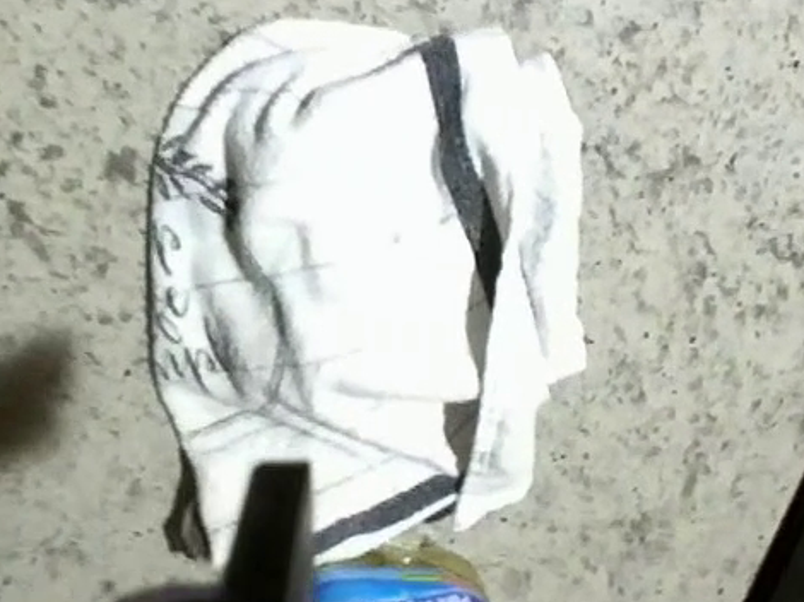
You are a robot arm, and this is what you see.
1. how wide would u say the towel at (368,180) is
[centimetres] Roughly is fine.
17 cm
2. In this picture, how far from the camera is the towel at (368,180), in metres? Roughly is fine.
0.45 m
